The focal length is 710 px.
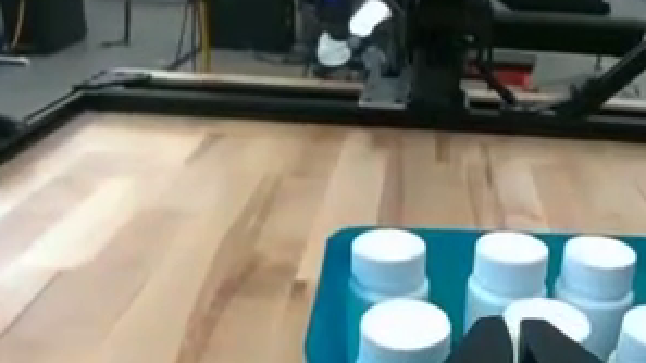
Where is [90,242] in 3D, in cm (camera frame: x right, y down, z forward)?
(-17.4, 4.8, 57.7)

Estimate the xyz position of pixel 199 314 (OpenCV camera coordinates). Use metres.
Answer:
(-0.080, 0.089, 0.488)

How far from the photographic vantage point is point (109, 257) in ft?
1.82

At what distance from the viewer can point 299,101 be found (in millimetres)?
862

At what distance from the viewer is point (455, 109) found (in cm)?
81.8

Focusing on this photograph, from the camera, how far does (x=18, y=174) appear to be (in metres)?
0.69

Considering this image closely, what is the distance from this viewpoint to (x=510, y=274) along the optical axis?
326mm

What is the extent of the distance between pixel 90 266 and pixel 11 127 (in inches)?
11.70

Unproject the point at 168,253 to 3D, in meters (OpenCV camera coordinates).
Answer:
(-0.114, 0.055, 0.559)

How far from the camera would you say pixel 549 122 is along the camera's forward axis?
0.81 m

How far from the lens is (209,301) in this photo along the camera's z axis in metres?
0.50

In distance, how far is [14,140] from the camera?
2.528 feet

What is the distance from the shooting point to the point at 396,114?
833 millimetres
